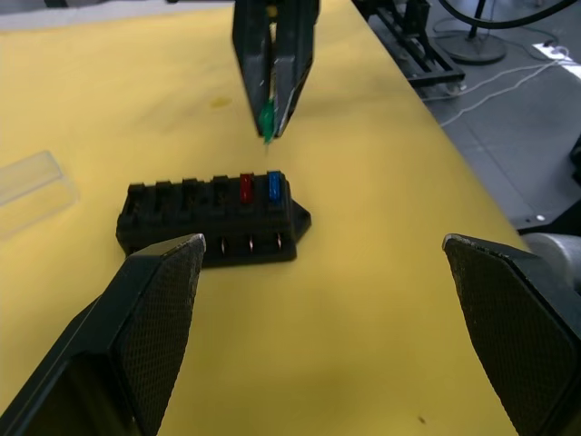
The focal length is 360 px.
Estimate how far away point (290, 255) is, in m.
0.19
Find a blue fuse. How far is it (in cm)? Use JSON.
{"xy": [274, 186], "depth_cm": 18.7}
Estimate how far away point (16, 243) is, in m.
0.22
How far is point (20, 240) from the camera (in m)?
0.22
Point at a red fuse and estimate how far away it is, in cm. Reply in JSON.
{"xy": [245, 188], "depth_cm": 18.9}
